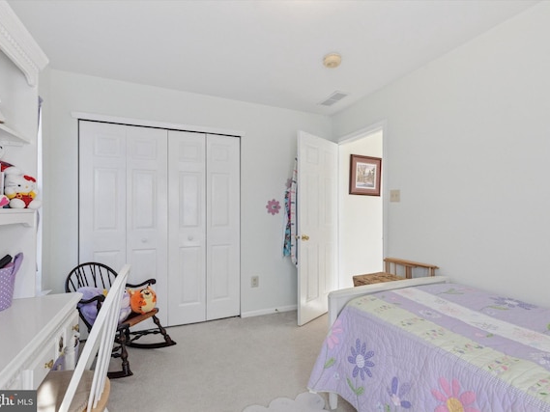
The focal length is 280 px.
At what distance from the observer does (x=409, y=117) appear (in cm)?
243

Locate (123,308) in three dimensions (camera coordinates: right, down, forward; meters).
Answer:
(-1.13, 0.77, 2.14)

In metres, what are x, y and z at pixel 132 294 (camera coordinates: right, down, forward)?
(-1.14, 0.72, 2.31)

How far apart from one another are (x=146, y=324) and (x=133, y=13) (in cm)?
256

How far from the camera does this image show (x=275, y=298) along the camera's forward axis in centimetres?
327

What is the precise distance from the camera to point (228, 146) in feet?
10.1

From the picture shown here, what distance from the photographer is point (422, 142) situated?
231 centimetres

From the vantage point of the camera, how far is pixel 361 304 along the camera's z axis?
1546 millimetres

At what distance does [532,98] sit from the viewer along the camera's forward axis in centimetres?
163

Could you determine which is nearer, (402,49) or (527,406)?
(527,406)

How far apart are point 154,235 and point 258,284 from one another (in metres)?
1.22

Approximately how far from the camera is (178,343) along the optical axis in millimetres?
2498

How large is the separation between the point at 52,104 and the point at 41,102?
47 centimetres

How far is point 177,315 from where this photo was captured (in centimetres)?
286

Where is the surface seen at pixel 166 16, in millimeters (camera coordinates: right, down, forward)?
(-672, -1178, 1780)

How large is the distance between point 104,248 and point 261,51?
85.6 inches

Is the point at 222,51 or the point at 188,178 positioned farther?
the point at 188,178

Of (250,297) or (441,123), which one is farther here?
(250,297)

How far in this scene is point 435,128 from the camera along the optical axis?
2.21 metres

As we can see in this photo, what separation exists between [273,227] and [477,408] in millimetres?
2478

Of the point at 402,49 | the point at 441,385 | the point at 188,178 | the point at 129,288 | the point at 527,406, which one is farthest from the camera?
the point at 188,178

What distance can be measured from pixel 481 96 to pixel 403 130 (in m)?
0.65

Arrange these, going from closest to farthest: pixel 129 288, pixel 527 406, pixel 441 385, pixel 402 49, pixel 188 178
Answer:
pixel 527 406 → pixel 441 385 → pixel 402 49 → pixel 129 288 → pixel 188 178
